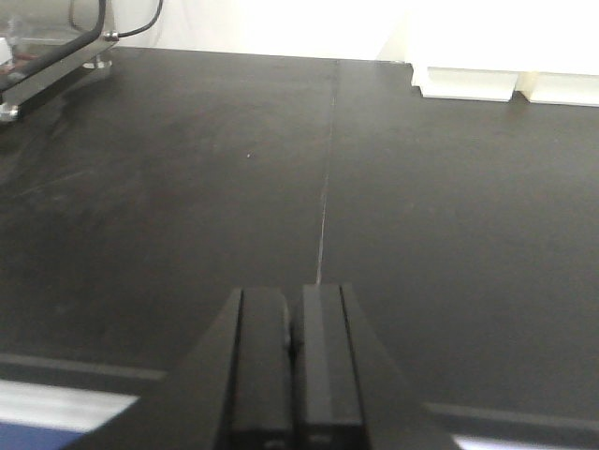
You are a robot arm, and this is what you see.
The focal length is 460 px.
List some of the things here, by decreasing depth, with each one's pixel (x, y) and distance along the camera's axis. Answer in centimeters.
white plastic box: [433, 82]; 69.9 cm
white plastic box: [538, 87]; 68.4 cm

